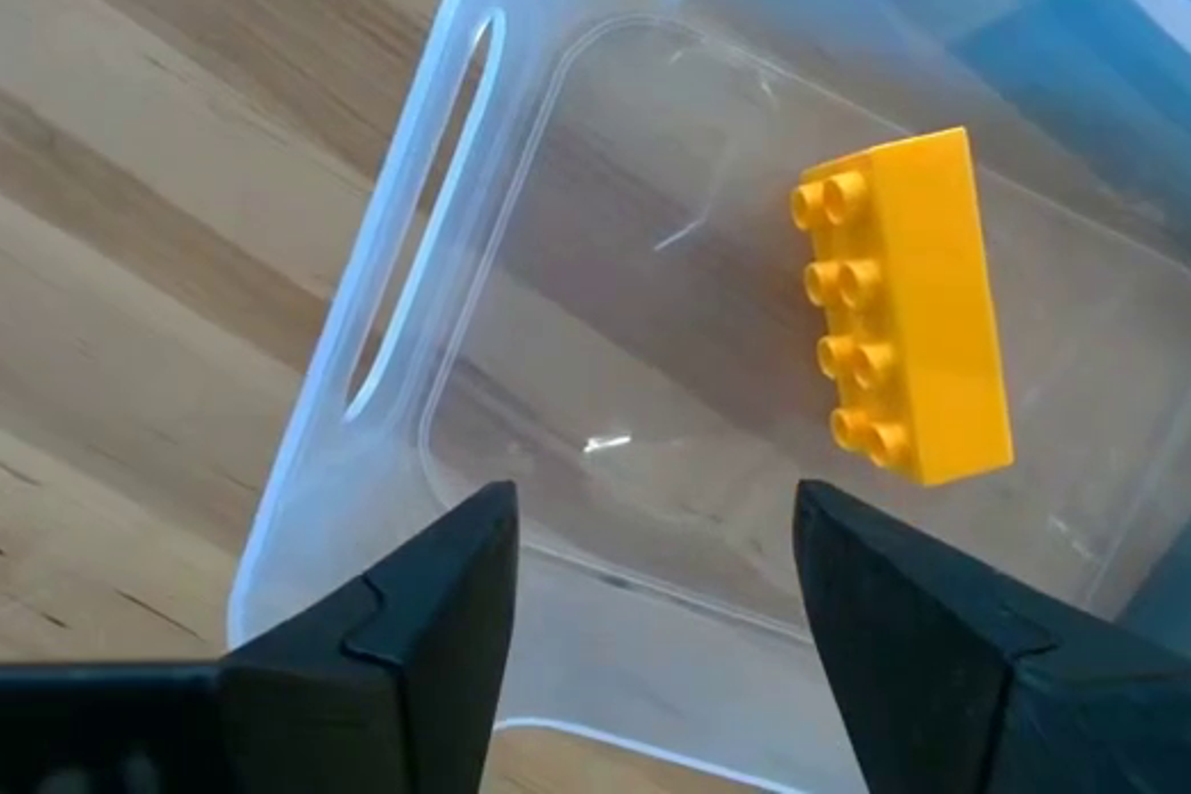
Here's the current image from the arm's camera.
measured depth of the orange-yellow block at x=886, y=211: 13.1 centimeters
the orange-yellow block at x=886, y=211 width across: 3.0 centimeters
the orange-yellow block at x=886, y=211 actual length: 6.3 centimeters
